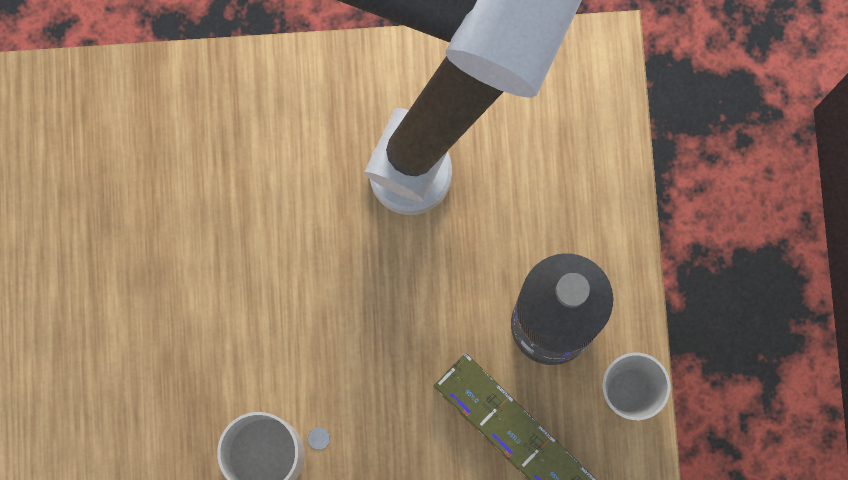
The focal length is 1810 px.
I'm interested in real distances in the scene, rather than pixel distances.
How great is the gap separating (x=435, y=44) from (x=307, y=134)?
0.173m

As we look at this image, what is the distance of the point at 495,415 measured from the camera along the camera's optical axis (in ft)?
6.217

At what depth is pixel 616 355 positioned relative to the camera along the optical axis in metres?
1.946

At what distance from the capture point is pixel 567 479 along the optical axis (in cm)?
188.5

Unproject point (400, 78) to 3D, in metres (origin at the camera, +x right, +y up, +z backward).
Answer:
(-0.026, 0.177, -1.993)

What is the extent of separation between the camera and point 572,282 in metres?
1.645

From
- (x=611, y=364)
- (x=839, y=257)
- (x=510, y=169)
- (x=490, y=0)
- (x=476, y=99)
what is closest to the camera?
(x=490, y=0)

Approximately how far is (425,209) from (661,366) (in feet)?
1.002

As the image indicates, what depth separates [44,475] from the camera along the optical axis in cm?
193.2

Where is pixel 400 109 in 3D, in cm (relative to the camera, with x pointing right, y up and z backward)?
(-2.4, 13.3, -185.1)

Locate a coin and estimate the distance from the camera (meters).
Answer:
[318,438], 1.933 meters

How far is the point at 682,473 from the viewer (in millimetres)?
2567

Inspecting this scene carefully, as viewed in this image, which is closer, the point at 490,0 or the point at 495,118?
the point at 490,0

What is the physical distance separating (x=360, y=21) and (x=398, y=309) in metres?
0.818

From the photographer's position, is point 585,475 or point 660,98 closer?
point 585,475

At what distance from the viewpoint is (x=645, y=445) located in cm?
193.2

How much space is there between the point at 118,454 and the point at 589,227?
1.841 ft

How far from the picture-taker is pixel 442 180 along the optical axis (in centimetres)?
194.0

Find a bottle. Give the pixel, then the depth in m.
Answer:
(561,308), 1.670 m
